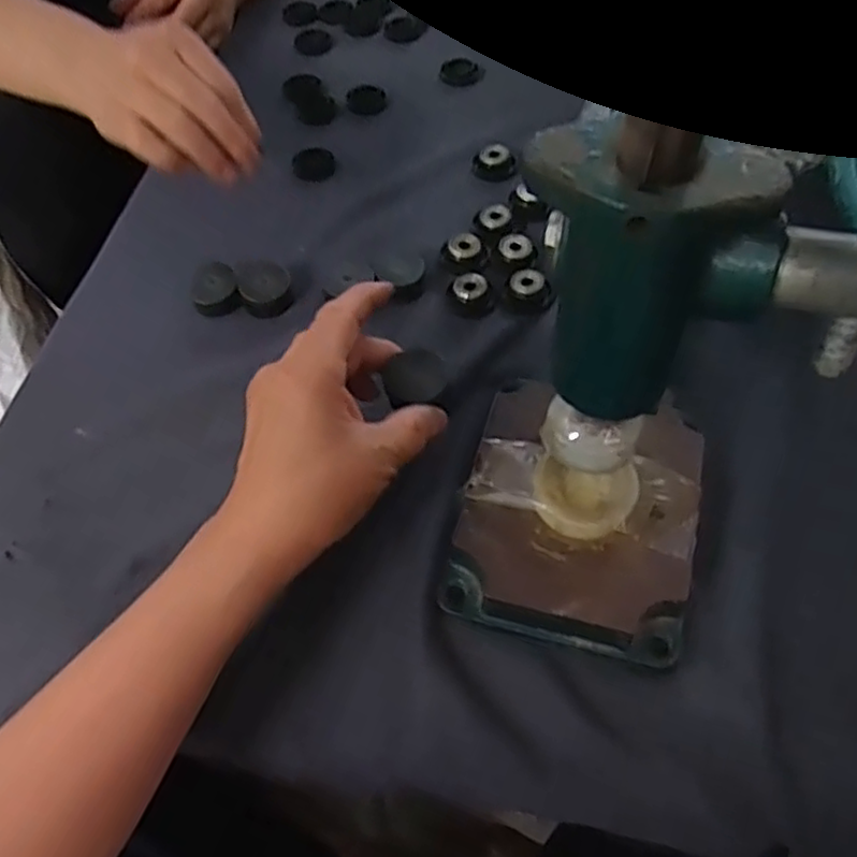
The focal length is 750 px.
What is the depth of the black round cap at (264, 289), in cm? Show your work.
Edges: (264, 260), (264, 318)
Physical size ~ 3.7 cm
Apparent size = 318 - 260 = 58 px
Depth = focal length * physical size / apparent size = 750 * 3.7 / 58 = 47.8 cm
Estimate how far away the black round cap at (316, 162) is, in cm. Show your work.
Edges: (291, 164), (336, 164)
Physical size ~ 3.4 cm
Apparent size = 336 - 291 = 45 px
Depth = focal length * physical size / apparent size = 750 * 3.4 / 45 = 56.7 cm
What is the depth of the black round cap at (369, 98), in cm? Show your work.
Edges: (346, 100), (387, 100)
Physical size ~ 3.4 cm
Apparent size = 387 - 346 = 41 px
Depth = focal length * physical size / apparent size = 750 * 3.4 / 41 = 62.2 cm
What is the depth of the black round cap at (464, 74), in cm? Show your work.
Edges: (439, 72), (484, 72)
Physical size ~ 3.8 cm
Apparent size = 484 - 439 = 45 px
Depth = focal length * physical size / apparent size = 750 * 3.8 / 45 = 63.3 cm
